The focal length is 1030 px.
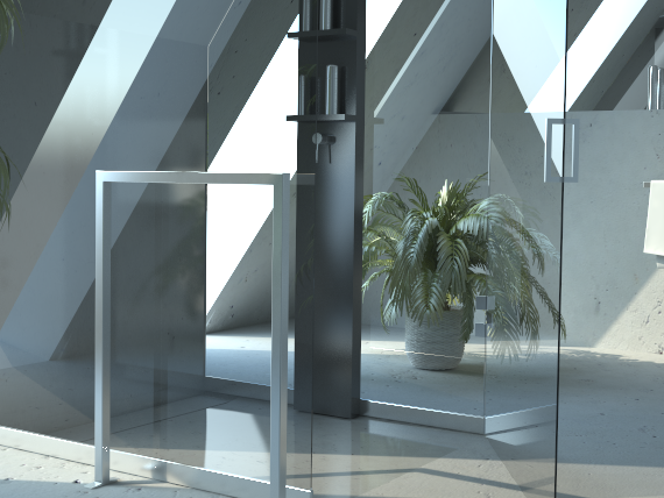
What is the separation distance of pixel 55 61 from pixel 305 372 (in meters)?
1.24

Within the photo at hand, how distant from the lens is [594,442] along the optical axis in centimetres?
337

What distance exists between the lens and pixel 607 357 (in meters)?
5.01

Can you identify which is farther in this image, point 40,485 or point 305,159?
point 40,485

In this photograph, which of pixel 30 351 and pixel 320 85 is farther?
pixel 320 85

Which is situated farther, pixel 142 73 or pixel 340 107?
pixel 340 107

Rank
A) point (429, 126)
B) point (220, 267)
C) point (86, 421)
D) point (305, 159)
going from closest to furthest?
1. point (305, 159)
2. point (220, 267)
3. point (86, 421)
4. point (429, 126)

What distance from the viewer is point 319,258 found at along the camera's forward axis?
373cm

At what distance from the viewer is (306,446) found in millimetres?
2628

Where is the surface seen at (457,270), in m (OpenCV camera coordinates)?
(0.42, 0.07, 3.49)

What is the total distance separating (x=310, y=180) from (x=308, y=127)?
0.13 metres

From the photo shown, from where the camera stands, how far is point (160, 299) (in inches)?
114

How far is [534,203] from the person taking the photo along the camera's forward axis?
2709 mm

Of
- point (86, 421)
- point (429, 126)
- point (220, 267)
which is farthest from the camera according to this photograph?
point (429, 126)

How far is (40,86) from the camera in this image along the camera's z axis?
10.2 feet

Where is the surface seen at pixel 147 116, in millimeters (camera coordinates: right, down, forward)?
(-511, -367, 2881)

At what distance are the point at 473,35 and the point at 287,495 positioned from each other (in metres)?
1.64

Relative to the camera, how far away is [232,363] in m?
2.75

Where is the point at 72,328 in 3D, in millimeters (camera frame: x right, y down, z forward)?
(-763, 235, 3086)

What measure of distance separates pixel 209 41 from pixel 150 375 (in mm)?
938

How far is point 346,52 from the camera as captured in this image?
362cm

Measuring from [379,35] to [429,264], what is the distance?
2.71 feet

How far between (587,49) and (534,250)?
300 centimetres
